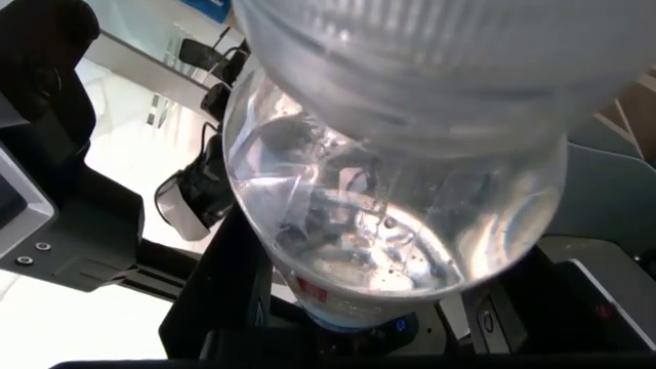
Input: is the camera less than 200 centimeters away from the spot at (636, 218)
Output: Yep.
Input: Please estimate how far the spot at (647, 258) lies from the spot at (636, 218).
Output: Approx. 11 centimeters.
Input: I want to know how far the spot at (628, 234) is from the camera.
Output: Approx. 93 centimeters.
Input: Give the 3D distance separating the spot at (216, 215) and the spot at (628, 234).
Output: Approx. 111 centimeters.
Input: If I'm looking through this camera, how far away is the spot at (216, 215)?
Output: Approx. 67 centimeters.
